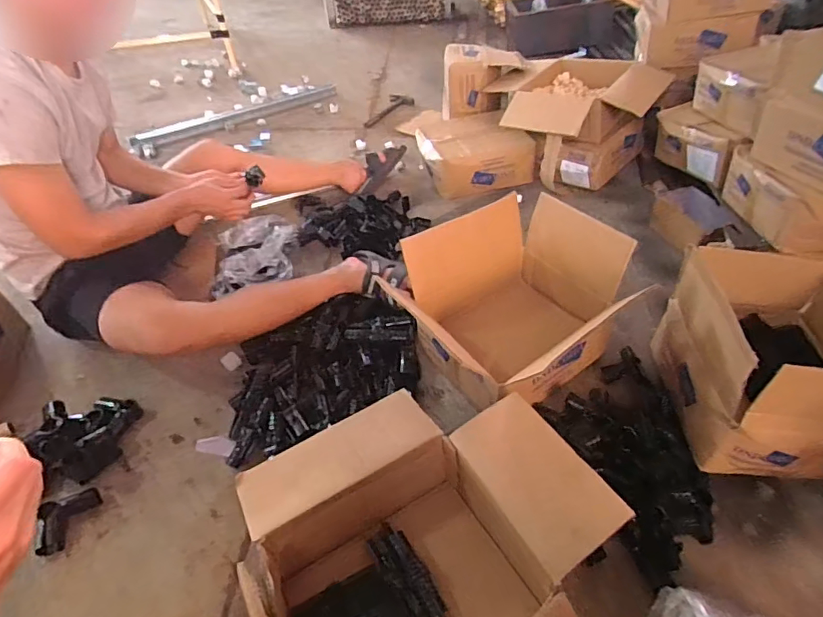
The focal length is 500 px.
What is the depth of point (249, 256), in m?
1.188
